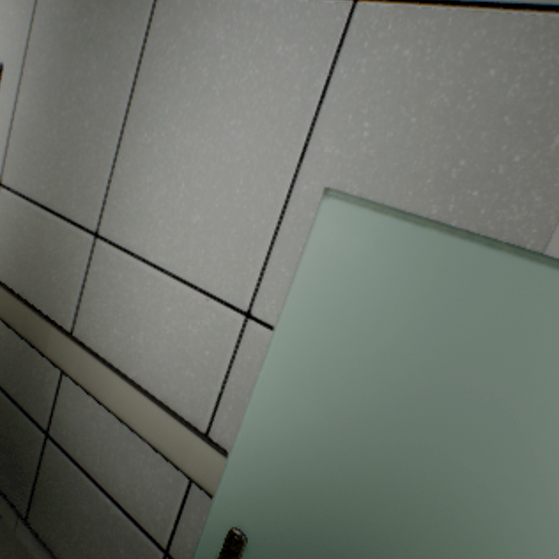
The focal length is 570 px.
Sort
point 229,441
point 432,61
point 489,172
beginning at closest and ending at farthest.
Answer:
point 489,172 < point 432,61 < point 229,441

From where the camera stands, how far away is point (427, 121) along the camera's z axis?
163 centimetres

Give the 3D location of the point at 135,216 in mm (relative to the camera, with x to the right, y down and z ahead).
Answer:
(-599, -243, 2297)

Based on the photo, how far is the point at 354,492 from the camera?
1417 mm

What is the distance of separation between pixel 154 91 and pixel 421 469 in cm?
172

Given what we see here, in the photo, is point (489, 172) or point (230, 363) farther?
point (230, 363)

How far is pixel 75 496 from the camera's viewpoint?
7.91 feet

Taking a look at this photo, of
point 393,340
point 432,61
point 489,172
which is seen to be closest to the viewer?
point 393,340

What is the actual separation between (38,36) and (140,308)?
1551mm

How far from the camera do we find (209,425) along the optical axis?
1984 millimetres

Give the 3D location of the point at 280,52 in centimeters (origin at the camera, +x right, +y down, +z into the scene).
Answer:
(-1, -72, 194)

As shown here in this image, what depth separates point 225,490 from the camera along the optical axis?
161 centimetres

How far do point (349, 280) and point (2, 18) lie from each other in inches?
104

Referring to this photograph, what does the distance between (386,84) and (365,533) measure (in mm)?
1225

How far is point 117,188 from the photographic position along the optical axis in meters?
2.37

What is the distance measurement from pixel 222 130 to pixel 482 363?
123 cm

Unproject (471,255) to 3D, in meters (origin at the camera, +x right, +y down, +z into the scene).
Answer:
(0.41, -0.04, 1.32)

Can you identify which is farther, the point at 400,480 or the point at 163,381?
the point at 163,381

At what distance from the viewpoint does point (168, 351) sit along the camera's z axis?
2131 mm

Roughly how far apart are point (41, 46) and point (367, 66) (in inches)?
71.6

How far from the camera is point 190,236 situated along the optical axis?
6.93 feet

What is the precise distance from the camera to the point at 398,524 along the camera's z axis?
1.36 m

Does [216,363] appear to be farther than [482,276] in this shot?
Yes
